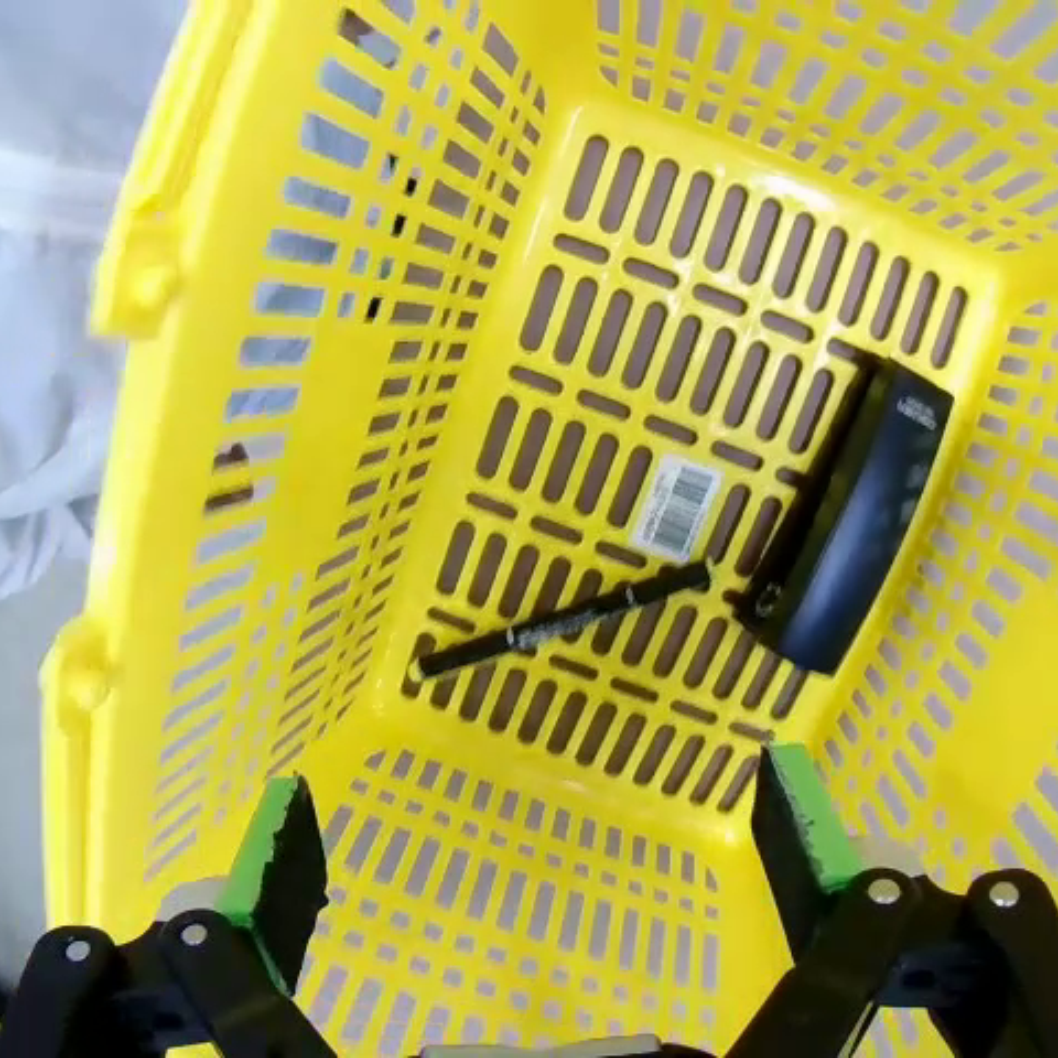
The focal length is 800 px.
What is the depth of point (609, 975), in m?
0.261
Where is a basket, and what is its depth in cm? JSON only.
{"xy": [327, 441], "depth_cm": 21.2}
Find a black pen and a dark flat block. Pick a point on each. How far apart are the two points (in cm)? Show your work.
Black pen: pixel (565, 624), depth ≈ 31.6 cm
Dark flat block: pixel (854, 519), depth ≈ 25.0 cm
Gap in the image plane ≈ 10.1 cm
Depth gap = 31.6 − 25.0 = 6.6 cm
Straight-line distance = √(gap in the image plane² + depth gap²) = √(10.1² + 6.6²) = 12.1 cm
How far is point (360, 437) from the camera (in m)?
0.232
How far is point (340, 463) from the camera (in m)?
0.226
